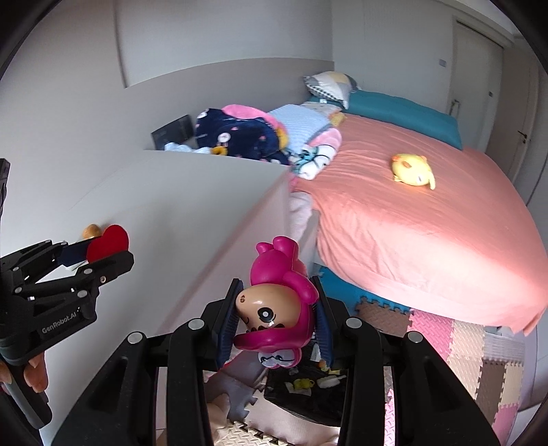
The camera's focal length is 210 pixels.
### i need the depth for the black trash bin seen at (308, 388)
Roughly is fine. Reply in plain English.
The black trash bin seen at (308, 388) sits 26 in from the camera.

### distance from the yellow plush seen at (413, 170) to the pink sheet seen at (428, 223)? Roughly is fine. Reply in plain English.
A straight line from the yellow plush seen at (413, 170) to the pink sheet seen at (428, 223) would be 10 in long.

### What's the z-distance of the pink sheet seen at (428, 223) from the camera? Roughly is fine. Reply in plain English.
The distance from the camera to the pink sheet seen at (428, 223) is 24 in.

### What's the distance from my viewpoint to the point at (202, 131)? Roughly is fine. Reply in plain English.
The point at (202, 131) appears at a camera distance of 25 in.

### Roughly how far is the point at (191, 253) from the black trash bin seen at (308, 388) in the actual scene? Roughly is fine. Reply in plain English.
The distance of the point at (191, 253) from the black trash bin seen at (308, 388) is about 29 in.

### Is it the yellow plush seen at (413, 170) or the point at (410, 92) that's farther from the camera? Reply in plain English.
Out of the yellow plush seen at (413, 170) and the point at (410, 92), the one further from the camera is the point at (410, 92).

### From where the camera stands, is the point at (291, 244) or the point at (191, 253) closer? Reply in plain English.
Of the point at (291, 244) and the point at (191, 253), the lower depth value goes to the point at (291, 244).

